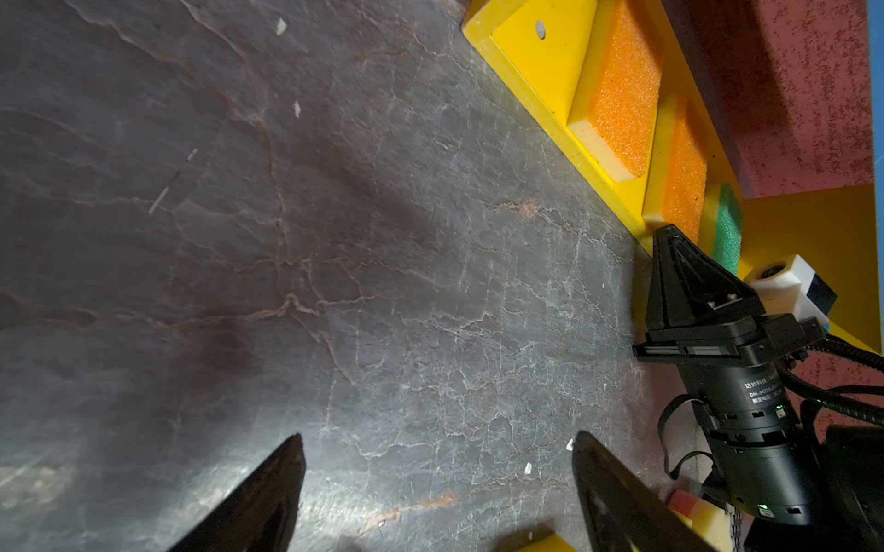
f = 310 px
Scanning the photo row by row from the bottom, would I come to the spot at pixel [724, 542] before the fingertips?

Yes.

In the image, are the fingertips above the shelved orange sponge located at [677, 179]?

No.

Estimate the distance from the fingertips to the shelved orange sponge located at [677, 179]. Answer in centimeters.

Close to 29.9 centimeters.

